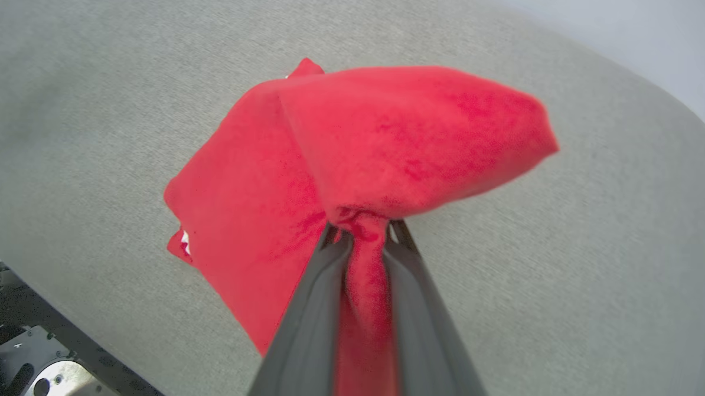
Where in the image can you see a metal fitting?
[44, 380]

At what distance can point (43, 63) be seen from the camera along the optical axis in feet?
0.903

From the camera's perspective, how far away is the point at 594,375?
0.219 meters

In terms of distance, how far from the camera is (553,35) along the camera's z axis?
316mm

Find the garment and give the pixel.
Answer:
[397,134]

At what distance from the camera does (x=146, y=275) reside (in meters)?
0.237

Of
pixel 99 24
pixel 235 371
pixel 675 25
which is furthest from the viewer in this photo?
pixel 675 25

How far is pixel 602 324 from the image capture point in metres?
0.228

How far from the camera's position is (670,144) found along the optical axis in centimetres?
28.2

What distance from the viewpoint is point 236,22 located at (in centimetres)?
28.6

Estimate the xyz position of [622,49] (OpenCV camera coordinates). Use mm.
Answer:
(427, -234, 417)

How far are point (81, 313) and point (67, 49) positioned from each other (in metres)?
0.257

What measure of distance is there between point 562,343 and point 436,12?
0.343 metres

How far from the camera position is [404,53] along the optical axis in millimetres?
283

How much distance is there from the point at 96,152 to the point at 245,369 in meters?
0.228

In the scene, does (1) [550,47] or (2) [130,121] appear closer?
(2) [130,121]

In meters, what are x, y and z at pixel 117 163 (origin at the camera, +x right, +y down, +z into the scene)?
(-0.206, -0.030, 0.252)

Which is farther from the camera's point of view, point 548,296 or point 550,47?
point 550,47

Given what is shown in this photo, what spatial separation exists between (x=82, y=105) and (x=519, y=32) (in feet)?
1.495
